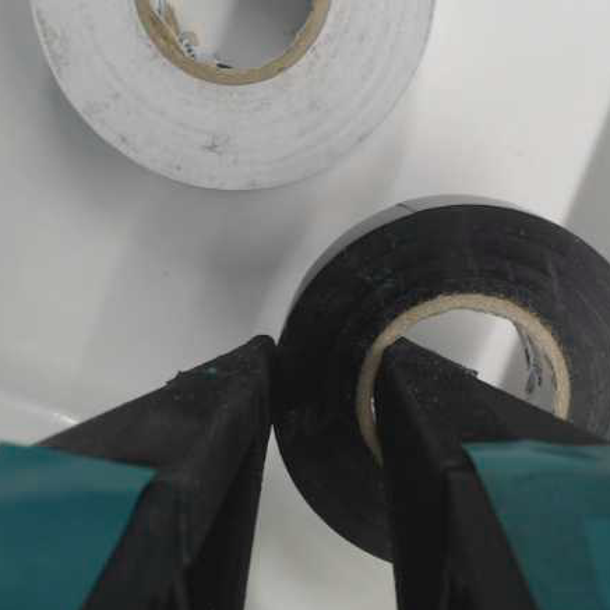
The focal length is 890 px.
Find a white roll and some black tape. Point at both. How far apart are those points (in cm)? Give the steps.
White roll: pixel (205, 124), depth ≈ 16.9 cm
Black tape: pixel (419, 251), depth ≈ 13.2 cm
Offset across the image ≈ 4.5 cm
Depth offset = 16.9 - 13.2 = 3.7 cm
Distance = √(offset across the image² + depth offset²) = √(4.5² + 3.7²) = 5.8 cm
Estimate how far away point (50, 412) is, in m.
0.120
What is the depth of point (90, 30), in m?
0.166
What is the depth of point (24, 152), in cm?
18.9
